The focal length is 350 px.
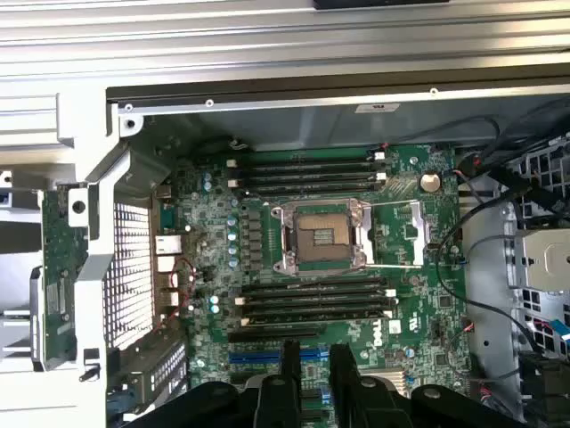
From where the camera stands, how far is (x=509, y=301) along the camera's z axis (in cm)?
36.1

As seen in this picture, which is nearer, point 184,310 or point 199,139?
point 199,139

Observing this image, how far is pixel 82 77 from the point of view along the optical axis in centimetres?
39.0

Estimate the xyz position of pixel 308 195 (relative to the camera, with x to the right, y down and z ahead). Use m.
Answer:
(0.025, -0.023, 0.360)

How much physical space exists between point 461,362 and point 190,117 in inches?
13.41

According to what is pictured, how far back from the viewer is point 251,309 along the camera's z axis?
13.64 inches

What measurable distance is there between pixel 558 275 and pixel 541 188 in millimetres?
91

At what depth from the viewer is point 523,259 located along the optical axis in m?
0.276

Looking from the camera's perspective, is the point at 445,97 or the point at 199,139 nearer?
the point at 445,97

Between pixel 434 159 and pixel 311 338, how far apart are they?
0.221 metres

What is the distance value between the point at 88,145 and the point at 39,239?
0.201m

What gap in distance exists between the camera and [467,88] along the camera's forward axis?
0.696ft

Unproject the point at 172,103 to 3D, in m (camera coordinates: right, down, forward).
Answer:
(-0.069, -0.070, 0.214)

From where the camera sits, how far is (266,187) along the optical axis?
36.0cm

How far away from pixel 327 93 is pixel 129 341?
0.234 meters

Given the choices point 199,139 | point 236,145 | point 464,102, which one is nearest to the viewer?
point 464,102

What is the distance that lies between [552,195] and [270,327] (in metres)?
0.288

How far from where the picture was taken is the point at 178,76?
38.9cm

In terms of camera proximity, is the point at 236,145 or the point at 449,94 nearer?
the point at 449,94

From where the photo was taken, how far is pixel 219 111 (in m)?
0.214

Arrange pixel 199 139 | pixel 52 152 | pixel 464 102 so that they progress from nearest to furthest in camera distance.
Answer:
pixel 464 102 < pixel 199 139 < pixel 52 152

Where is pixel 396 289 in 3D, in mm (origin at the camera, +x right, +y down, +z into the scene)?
(113, 71, 351)

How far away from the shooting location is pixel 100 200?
226mm
